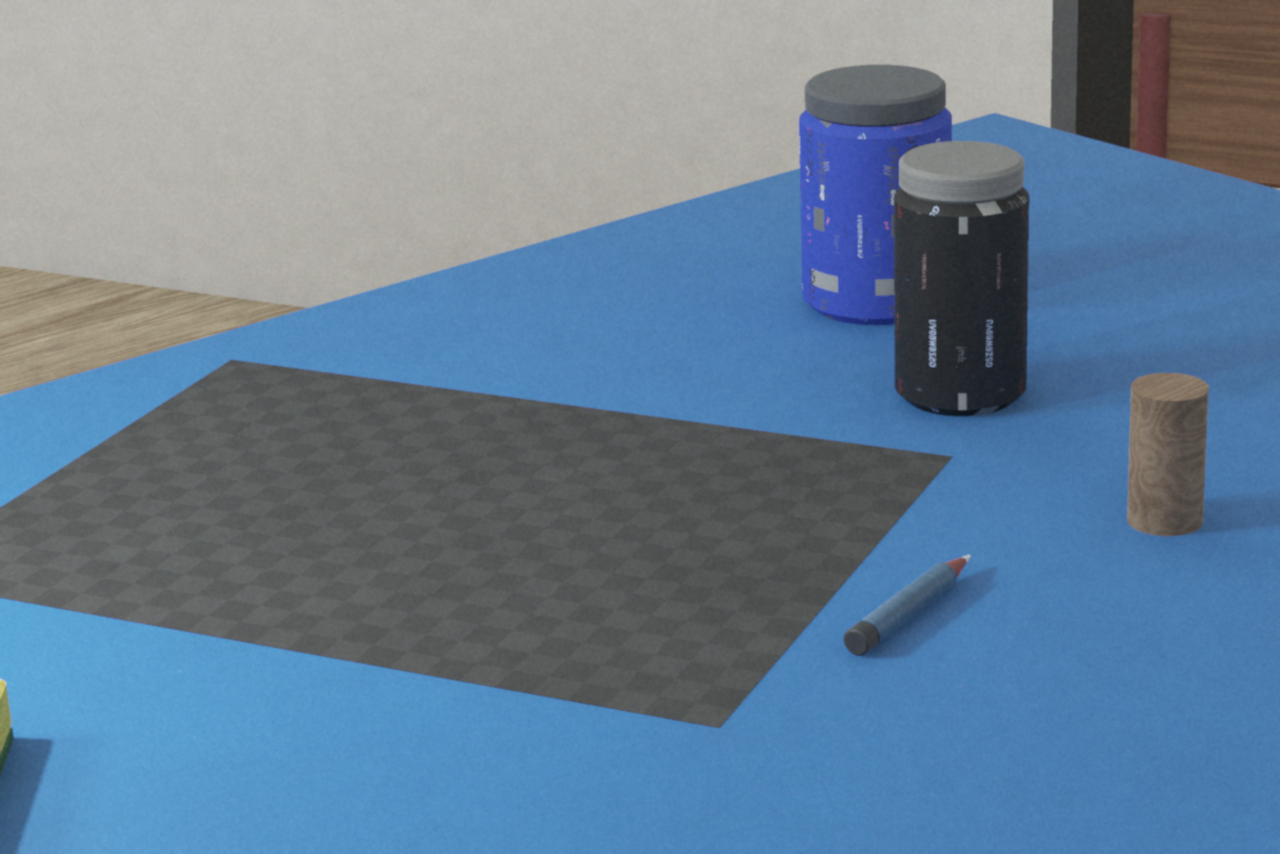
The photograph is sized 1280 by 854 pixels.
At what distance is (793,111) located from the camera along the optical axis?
3.80 metres

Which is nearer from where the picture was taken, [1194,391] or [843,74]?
[1194,391]

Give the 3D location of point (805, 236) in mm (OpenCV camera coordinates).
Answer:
(92, -106, 1565)

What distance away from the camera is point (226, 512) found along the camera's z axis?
4.446 ft

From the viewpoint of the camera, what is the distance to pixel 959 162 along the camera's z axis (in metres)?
1.40

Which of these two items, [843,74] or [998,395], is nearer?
[998,395]

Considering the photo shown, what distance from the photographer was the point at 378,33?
4051 mm

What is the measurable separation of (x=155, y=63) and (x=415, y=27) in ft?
1.55

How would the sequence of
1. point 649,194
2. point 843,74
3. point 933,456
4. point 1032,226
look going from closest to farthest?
point 933,456
point 843,74
point 1032,226
point 649,194

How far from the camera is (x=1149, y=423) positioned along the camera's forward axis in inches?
50.06

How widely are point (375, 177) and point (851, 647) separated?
3.03m

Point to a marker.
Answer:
(903, 606)

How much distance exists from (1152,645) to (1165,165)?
0.69 metres

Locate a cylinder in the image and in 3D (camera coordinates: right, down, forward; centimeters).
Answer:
(1167,454), at (24.0, 1.2, 127.3)

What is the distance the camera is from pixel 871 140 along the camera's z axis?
1.51 metres

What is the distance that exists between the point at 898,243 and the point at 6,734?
52.5cm

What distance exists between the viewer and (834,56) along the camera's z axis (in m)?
3.75

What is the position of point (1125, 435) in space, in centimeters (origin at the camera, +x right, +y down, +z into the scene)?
(24.3, 0.4, 140.0)

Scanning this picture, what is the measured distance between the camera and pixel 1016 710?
3.740 ft
